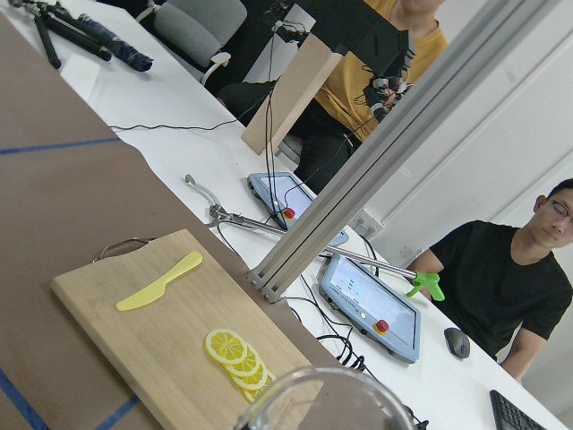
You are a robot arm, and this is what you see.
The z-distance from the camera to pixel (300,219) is 639 mm.
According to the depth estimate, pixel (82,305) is 487 mm from the camera.
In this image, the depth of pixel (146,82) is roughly 1254 mm.
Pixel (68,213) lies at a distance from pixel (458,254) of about 1363 mm.
